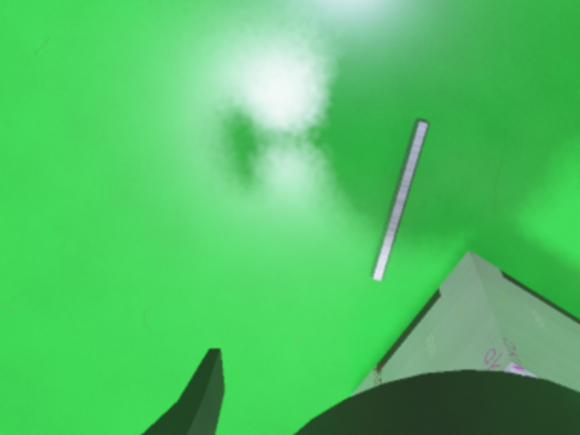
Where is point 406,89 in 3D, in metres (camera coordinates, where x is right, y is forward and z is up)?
(0.036, 0.223, 0.040)

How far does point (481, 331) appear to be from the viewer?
0.207 m

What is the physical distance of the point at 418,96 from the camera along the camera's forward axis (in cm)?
22.3

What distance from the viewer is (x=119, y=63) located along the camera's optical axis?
22.5cm

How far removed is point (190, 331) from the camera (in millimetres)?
263

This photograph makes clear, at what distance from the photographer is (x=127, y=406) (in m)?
0.278

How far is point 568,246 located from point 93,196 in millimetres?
159

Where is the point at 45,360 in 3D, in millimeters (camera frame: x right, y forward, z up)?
(-86, 271, -50)

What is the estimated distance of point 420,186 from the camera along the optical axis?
23.6 centimetres

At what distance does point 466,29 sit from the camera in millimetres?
214

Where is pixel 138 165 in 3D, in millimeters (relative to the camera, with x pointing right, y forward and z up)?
(-48, 238, 17)

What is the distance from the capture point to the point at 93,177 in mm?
241

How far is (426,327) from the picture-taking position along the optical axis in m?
0.242
